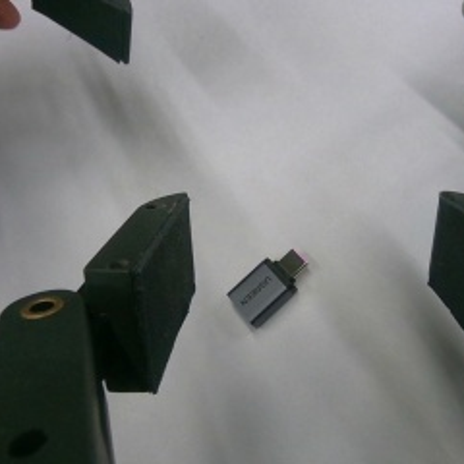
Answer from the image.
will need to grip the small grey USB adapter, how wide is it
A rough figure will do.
My estimate is 14 millimetres.
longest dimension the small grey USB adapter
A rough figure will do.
Roughly 26 millimetres at its longest.
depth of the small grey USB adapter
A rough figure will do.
132 millimetres, roughly.
